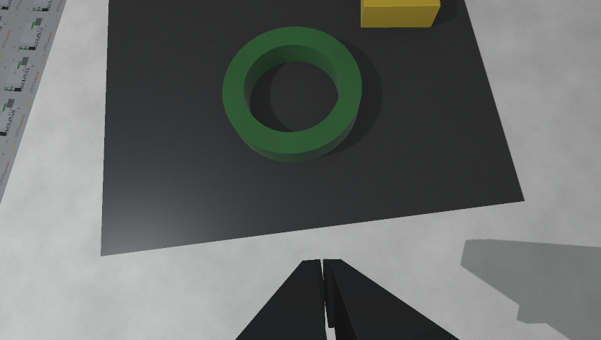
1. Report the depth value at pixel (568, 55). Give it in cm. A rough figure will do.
Somewhere near 28 cm.
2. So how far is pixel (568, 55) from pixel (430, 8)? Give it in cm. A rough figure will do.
Straight line: 12 cm.
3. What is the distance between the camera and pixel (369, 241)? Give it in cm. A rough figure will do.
Approximately 25 cm.
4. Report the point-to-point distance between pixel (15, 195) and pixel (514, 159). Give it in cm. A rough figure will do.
Roughly 41 cm.
